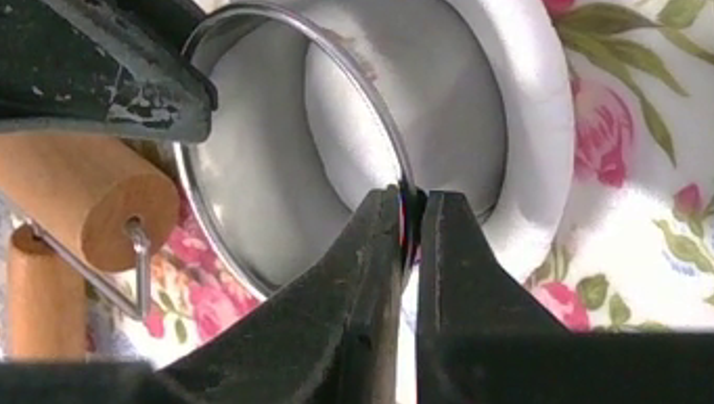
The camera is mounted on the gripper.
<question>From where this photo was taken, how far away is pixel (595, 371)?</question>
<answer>About 3.4cm.</answer>
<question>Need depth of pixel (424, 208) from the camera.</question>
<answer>About 14.3cm.</answer>
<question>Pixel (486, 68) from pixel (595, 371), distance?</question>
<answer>About 12.5cm.</answer>
